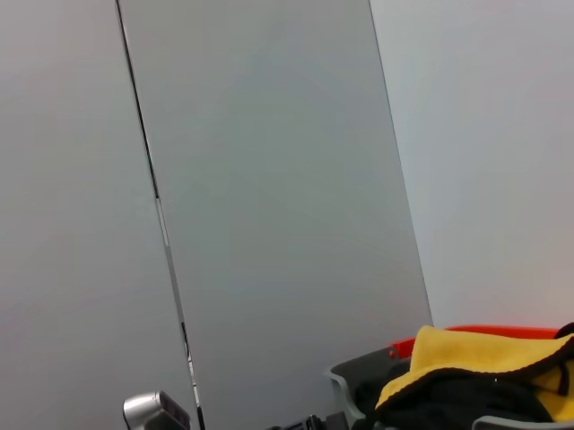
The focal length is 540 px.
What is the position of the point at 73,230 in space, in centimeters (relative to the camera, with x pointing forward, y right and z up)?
(75.1, -30.2, -1.9)

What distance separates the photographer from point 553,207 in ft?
2.138

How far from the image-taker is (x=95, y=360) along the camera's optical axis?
0.745 meters

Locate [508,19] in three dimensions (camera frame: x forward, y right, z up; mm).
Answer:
(675, 264, 243)

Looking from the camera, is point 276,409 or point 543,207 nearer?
point 543,207

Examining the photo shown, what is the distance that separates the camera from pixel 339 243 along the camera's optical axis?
2.747ft

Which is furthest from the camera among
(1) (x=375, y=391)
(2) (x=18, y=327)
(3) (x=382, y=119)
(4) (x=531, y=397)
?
(3) (x=382, y=119)

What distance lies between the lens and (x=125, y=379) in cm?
75.1

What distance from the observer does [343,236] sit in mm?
840

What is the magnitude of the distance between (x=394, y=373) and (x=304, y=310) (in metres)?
0.225

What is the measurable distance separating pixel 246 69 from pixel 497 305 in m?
0.496

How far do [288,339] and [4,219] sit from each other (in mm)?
426

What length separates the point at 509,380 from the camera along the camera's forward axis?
0.523 m

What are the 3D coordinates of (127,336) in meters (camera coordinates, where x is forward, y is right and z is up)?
(0.756, -0.228, -0.166)

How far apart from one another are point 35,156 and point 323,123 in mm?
415

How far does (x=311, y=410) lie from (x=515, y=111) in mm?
502

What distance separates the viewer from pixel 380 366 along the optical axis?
27.81 inches

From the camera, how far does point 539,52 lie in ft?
2.112

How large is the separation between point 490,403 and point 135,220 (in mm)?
512

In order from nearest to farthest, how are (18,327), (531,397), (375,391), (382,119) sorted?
(531,397), (375,391), (18,327), (382,119)

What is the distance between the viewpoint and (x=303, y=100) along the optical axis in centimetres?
84.2

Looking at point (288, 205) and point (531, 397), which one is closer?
point (531, 397)
